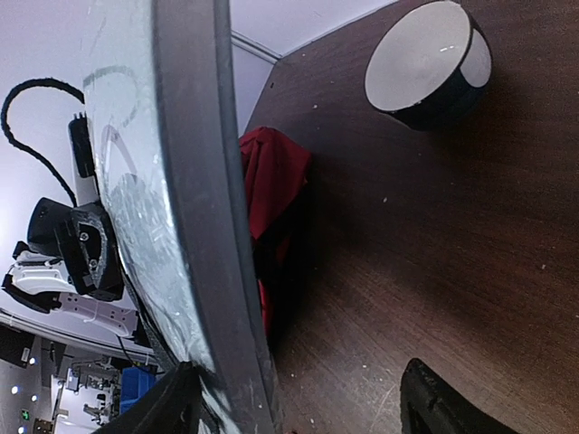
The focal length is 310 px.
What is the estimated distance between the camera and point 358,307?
26.5 cm

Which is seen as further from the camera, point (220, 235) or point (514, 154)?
point (514, 154)

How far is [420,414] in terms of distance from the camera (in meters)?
0.070

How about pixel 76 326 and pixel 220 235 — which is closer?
pixel 220 235

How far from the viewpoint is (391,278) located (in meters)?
0.244

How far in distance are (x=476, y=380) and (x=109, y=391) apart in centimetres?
472.1

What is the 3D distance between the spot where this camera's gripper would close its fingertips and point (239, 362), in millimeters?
29

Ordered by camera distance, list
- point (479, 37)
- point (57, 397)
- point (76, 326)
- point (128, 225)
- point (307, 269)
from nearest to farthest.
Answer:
1. point (128, 225)
2. point (479, 37)
3. point (307, 269)
4. point (76, 326)
5. point (57, 397)

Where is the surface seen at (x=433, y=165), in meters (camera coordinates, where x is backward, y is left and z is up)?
(-0.239, -0.118, 0.042)

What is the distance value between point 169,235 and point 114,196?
0.254 feet

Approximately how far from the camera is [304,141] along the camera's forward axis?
0.461 meters

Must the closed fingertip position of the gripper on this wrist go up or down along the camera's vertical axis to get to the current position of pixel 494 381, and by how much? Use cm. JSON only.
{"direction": "down", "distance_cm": 4.7}

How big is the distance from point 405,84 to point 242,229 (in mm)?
230

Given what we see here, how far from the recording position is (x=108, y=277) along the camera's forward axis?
18.3 centimetres

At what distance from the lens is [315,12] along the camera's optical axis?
502 mm

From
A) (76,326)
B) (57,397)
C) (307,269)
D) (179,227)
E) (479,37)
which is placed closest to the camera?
(179,227)

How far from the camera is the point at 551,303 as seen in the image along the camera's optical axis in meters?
0.128

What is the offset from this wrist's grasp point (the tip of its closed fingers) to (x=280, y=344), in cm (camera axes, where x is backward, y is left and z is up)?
(-25.6, 1.7, -10.1)

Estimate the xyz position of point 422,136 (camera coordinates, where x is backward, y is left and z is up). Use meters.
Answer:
(-0.260, -0.118, 0.073)

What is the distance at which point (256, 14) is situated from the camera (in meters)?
0.588

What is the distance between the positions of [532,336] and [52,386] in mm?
5025

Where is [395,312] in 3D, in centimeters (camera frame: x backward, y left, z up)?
(-22.8, -8.1, -7.8)

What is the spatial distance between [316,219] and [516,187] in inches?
9.33

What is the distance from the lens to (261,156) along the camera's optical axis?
377 mm

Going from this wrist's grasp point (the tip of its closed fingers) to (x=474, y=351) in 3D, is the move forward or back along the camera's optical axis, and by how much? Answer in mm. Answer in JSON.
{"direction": "forward", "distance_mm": 68}

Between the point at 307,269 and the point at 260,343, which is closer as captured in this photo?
the point at 260,343

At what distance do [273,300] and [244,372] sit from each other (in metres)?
0.309
